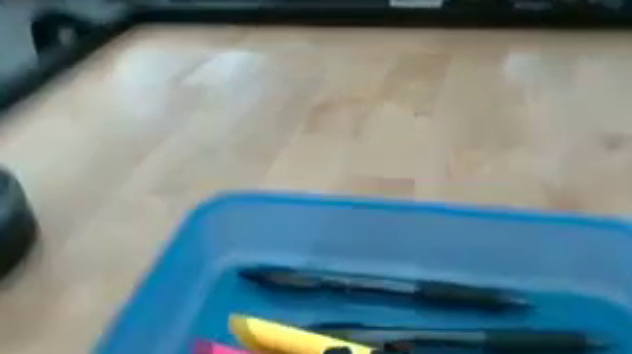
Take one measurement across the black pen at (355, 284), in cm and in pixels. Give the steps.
True size ≈ 14.5 cm
Endpoints: (239, 272), (529, 303)
Apparent size = √((529 - 239)² + (303 - 272)²) = 292 px
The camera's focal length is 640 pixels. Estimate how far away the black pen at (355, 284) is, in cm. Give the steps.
Distance = focal length · true size / apparent size = 640 · 14.5 / 292 = 31.8 cm
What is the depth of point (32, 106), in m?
0.578
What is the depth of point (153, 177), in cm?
44.5
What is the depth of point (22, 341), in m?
0.317
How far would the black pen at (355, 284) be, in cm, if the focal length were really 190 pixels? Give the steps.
Distance = focal length · true size / apparent size = 190 · 14.5 / 292 = 9.4 cm
